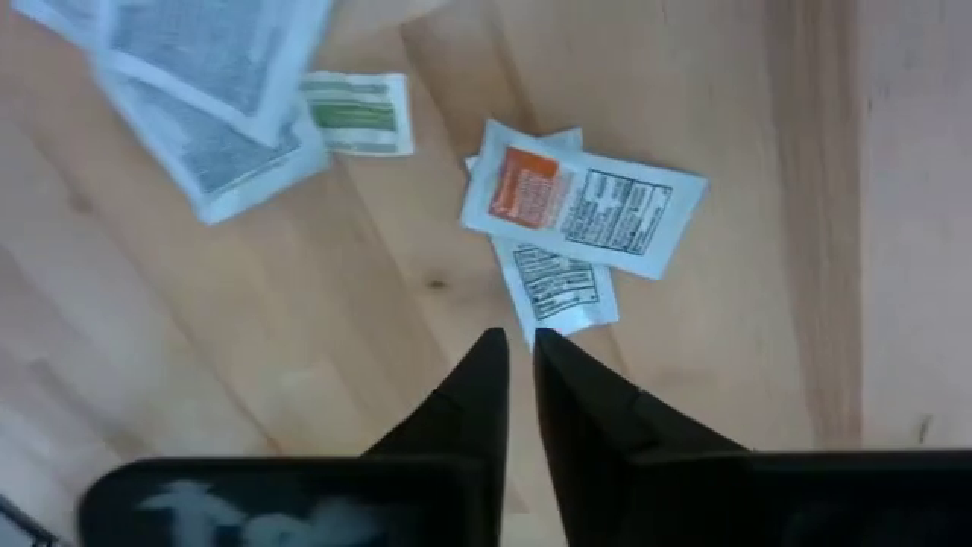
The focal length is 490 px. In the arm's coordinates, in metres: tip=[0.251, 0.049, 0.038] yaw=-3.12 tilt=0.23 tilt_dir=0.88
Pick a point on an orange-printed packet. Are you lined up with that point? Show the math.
Orange-printed packet: at (588, 205)
Where the gripper would land: (541, 257)
Offset right in the picture ≈ 0.011 m
Offset up in the picture ≈ 0.018 m
Picture right, in the arm's axes = (cos(yaw), sin(yaw)) = (cos(-3.12), sin(-3.12)) = (-1.000, -0.022)
Picture up, in the arm's axes = (-sin(yaw), cos(yaw)) = (0.022, -1.000)
Move = offset right * picture right + offset up * picture up = 0.011 * (-1.000, -0.022) + 0.018 * (0.022, -1.000) = (-0.011, -0.018) m
New position = tip + move = (0.251, 0.049) + (-0.011, -0.018) = (0.240, 0.031) m
Distance to move = sqrt((-0.011)^2 + (-0.018)^2) = 0.021 m
Lined up (within 0.02 m)? 0.021 >= 0.02, so no
